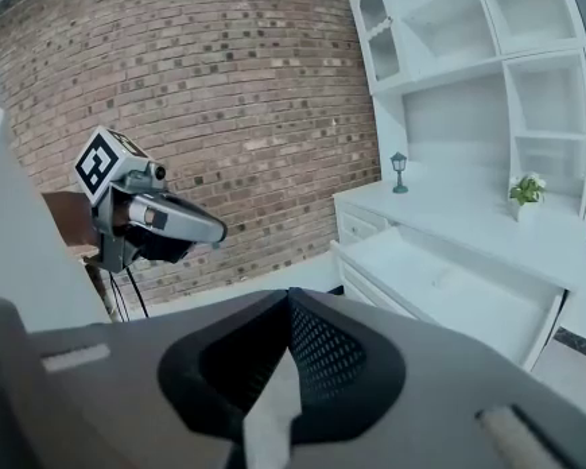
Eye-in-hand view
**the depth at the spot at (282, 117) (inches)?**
36.6 inches, roughly.

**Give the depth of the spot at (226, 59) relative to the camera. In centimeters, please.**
Approximately 72.8 centimeters.

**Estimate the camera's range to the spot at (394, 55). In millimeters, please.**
726 millimeters from the camera.

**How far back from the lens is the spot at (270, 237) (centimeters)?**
Its depth is about 114.8 centimeters.

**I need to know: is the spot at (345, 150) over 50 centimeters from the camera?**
yes

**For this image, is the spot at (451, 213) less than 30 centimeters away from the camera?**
no

